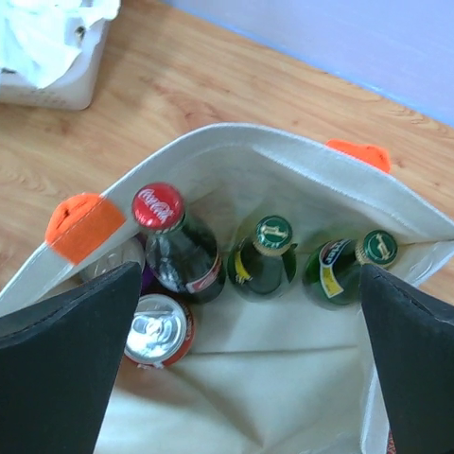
Would you say my fingertips are to the right of the bag at (277, 375)?
[A] No [B] Yes
[A] No
Judging by the camera view, is the green Perrier bottle at (262, 264) farther away than 9.8 centimeters from the gripper's fingertips, straight-line?
[A] No [B] Yes
[B] Yes
After a forward step of 10 centimeters, would the gripper's fingertips sit beyond the bag at (277, 375)?
[A] Yes [B] No
[A] Yes
Ignoring horizontal offset, is the bag at (277, 375) down or up from the green Perrier bottle at (262, 264) in the frame?
[A] up [B] down
[B] down
